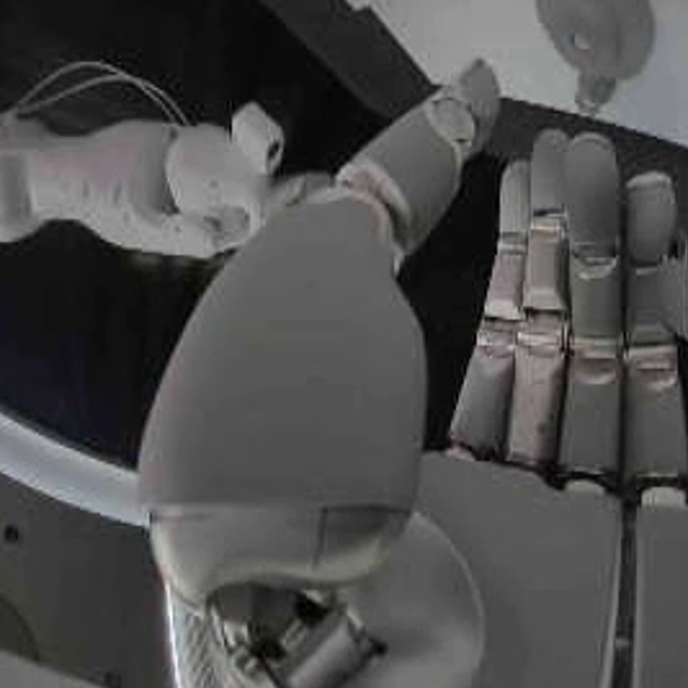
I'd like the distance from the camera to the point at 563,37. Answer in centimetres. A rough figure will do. About 12 cm.
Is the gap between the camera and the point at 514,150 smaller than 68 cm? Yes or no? yes
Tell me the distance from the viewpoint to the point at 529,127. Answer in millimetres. It's 262 mm away.
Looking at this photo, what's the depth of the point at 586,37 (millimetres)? That's 104 mm.
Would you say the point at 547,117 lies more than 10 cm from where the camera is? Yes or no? yes
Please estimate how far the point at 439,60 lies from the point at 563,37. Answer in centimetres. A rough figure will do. Looks like 19 cm.
